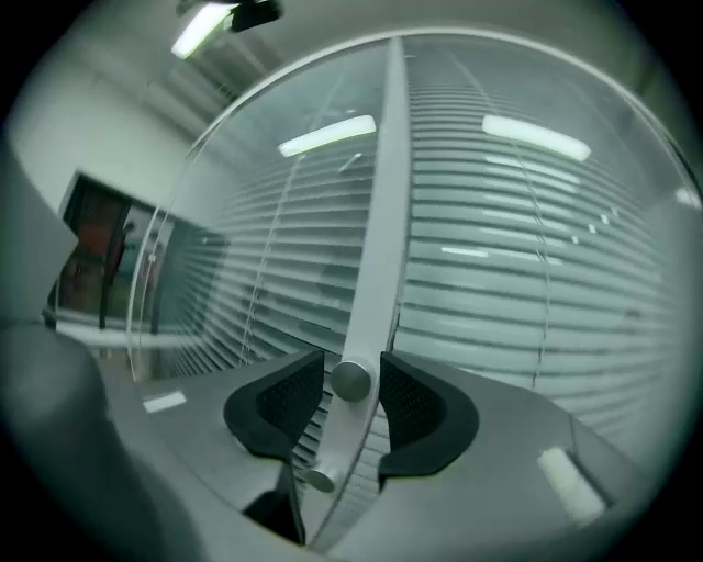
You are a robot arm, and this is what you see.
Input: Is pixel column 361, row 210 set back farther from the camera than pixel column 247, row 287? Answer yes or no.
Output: No
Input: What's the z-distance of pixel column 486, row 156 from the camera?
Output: Roughly 12.7 centimetres
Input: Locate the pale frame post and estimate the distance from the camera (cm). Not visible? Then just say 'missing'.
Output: column 379, row 199, 13.3 centimetres
